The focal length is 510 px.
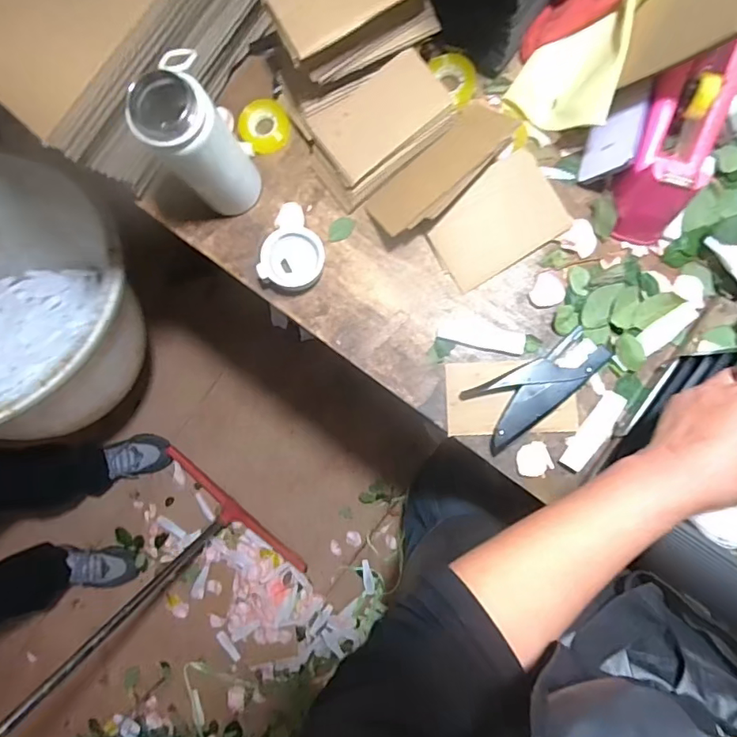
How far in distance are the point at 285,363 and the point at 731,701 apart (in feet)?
3.796

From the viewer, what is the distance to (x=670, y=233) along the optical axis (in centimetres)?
54.1

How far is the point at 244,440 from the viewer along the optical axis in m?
1.403

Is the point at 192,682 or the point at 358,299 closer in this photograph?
the point at 358,299

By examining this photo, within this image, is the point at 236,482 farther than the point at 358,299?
Yes

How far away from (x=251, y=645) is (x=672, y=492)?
1.294 m

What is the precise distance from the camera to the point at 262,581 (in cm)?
133.4

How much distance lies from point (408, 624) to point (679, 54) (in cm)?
50.2

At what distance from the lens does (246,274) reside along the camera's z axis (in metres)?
0.598

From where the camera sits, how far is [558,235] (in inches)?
22.07

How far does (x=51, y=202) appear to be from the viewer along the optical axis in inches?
48.44

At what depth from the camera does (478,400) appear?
55.6 cm

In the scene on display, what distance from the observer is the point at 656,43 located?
0.463 meters

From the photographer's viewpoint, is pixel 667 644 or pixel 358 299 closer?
pixel 667 644

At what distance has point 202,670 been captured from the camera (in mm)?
1371

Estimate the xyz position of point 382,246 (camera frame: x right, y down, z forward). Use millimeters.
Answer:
(16, -140, 584)

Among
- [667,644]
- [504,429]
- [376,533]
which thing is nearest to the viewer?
[667,644]

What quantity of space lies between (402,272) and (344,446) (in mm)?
863

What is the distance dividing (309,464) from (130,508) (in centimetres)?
51.0

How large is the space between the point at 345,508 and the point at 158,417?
57.3cm

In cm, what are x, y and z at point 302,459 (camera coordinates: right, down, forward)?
(-18.0, 24.9, 139.6)

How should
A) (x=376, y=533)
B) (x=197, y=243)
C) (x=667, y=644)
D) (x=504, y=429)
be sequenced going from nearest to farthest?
(x=667, y=644) < (x=504, y=429) < (x=197, y=243) < (x=376, y=533)

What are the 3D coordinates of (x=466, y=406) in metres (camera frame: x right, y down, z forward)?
(0.107, 0.042, 0.558)
